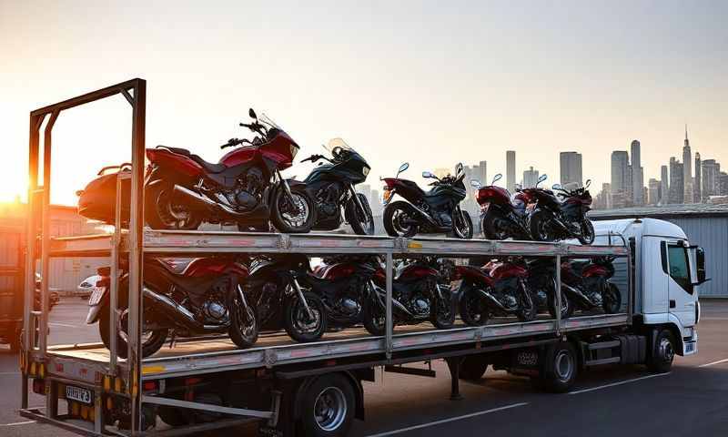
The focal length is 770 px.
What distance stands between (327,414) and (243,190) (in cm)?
247

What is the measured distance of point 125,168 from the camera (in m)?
7.28

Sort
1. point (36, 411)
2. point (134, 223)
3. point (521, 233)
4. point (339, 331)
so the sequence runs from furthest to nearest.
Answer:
point (521, 233) → point (339, 331) → point (36, 411) → point (134, 223)

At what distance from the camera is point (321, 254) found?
7965mm

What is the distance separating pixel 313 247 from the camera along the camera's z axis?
7645 mm

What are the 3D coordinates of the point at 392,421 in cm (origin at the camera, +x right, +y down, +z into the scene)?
(35, 246, 932)

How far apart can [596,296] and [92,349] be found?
8169 millimetres

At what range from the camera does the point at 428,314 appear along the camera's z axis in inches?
385

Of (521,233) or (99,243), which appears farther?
(521,233)

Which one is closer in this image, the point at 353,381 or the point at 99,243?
the point at 99,243

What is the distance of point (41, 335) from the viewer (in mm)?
7285

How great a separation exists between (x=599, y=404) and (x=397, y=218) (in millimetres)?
3680

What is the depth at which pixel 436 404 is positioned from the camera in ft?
34.0

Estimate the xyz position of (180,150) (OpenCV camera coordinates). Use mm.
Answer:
(-1821, -673, 7613)

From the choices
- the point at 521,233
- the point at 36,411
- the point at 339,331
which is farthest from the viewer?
the point at 521,233

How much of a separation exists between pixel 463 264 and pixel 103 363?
6.14m

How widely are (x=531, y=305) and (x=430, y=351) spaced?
98.3 inches

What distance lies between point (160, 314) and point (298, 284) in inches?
67.8

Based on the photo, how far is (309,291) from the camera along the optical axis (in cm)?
816

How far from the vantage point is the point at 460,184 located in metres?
11.1

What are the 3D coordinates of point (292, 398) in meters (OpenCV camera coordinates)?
(-0.70, 1.75, 7.48)

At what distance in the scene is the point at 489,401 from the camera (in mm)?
10609
